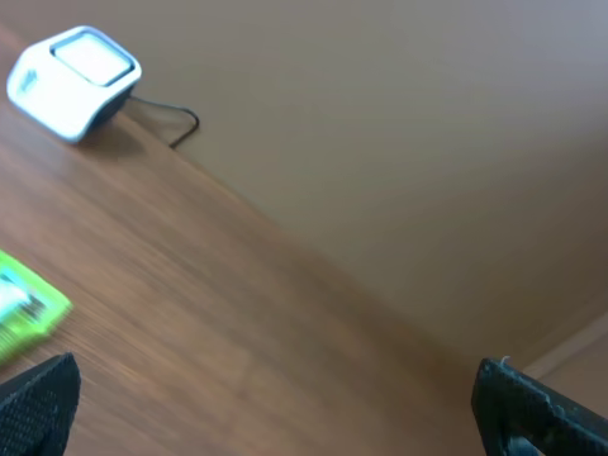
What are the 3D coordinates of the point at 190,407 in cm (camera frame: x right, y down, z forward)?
(-8.1, 12.7, 28.6)

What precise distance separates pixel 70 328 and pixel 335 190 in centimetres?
41.7

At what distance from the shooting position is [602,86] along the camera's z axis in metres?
0.543

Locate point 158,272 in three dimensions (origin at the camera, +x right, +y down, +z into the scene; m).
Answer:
(-0.134, 0.041, 0.370)

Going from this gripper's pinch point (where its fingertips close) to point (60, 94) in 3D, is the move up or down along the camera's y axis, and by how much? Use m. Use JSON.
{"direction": "up", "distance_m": 0.173}

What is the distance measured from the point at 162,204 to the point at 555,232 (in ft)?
1.818

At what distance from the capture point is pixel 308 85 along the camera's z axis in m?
0.553

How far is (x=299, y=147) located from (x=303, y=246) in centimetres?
14.9

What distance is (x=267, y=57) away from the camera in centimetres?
54.0

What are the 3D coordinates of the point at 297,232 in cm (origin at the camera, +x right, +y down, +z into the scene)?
(-1.2, 0.7, 64.0)

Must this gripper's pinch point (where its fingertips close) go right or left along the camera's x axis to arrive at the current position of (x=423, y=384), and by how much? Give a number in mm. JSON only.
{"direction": "right", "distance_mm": 164}

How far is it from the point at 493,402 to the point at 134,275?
1.039 ft

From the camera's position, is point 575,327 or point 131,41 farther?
point 575,327

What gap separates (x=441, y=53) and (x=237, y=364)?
449 millimetres

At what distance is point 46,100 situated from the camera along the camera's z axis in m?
0.406

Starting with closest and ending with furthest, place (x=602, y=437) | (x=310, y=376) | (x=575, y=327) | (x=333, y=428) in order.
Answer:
(x=602, y=437)
(x=333, y=428)
(x=310, y=376)
(x=575, y=327)

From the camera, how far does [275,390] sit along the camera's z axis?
1.172ft

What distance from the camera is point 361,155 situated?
0.588 metres

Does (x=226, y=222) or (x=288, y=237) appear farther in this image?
(x=288, y=237)

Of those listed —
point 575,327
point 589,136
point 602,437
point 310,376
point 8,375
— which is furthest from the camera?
point 575,327

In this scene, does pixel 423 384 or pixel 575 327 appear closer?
pixel 423 384

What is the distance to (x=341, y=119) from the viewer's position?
570mm

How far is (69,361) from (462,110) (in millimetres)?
572

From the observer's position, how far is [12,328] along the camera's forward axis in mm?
223

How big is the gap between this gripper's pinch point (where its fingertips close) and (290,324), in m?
0.362

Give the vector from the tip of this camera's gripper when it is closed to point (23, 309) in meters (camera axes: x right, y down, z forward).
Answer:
(-0.161, 0.014, 0.138)

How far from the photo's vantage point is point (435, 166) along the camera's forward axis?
23.28 inches
